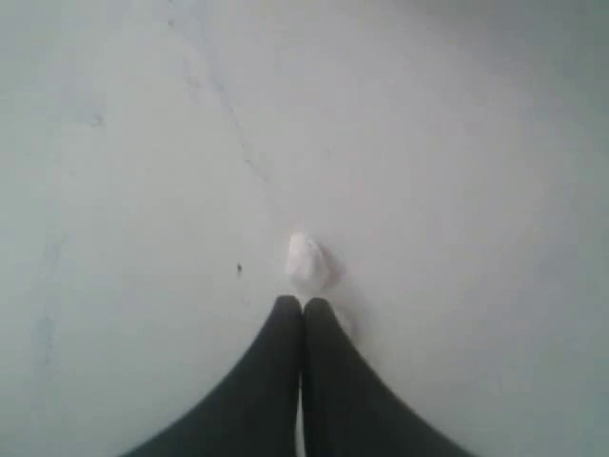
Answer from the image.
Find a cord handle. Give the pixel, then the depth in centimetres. This image doesn't seem to have a cord handle in it.
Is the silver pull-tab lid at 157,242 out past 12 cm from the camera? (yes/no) I'd need a view that shows the silver pull-tab lid, and this one doesn't.
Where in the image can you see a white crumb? 307,259
